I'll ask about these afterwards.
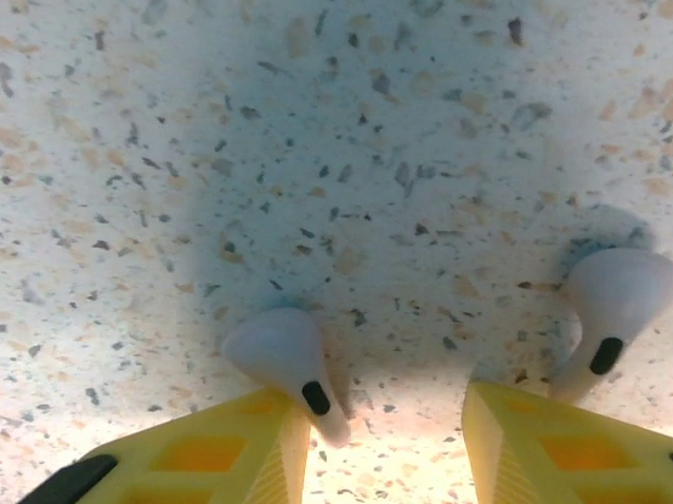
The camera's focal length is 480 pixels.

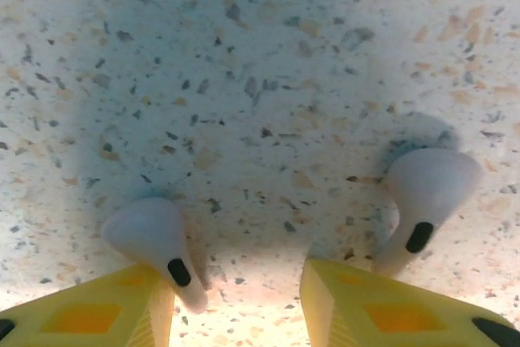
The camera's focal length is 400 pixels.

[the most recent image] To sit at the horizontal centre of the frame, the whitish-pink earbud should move left.
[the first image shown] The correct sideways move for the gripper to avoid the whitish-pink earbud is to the left.
